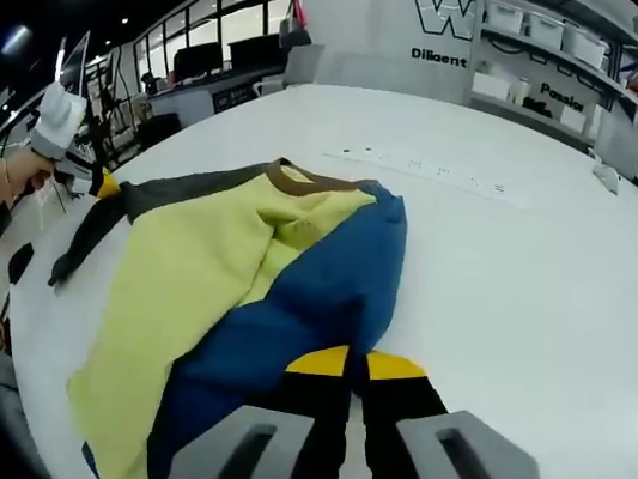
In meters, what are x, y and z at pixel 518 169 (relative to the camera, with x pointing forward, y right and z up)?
(0.325, 0.343, 0.123)

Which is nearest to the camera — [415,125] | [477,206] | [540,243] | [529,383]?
[529,383]

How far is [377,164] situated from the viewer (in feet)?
1.07

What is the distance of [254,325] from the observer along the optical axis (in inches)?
5.39

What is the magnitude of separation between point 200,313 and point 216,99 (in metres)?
2.12

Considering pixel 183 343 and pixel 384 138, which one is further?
pixel 384 138

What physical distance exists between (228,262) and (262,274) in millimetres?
26

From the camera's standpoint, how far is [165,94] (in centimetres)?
183.1

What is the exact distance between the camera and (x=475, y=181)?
290 millimetres

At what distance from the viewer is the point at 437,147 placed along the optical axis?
0.37 metres

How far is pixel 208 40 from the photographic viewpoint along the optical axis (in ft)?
9.73

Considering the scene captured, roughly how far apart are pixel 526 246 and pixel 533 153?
384mm

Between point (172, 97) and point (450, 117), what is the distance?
2.39 metres

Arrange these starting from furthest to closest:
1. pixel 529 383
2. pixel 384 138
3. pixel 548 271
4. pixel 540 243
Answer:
pixel 384 138 → pixel 540 243 → pixel 548 271 → pixel 529 383

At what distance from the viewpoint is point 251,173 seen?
0.30m

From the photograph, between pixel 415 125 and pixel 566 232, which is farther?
pixel 415 125

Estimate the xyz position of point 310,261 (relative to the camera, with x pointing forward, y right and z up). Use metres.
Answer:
(0.152, -0.005, -0.013)

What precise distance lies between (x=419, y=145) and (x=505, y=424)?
40.3 cm

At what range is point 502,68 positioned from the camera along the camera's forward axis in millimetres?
1405

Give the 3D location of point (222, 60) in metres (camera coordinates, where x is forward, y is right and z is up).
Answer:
(2.238, -1.209, 2.042)

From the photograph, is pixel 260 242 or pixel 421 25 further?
pixel 421 25

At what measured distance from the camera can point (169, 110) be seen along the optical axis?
6.322 ft

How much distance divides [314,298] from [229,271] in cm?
6.7
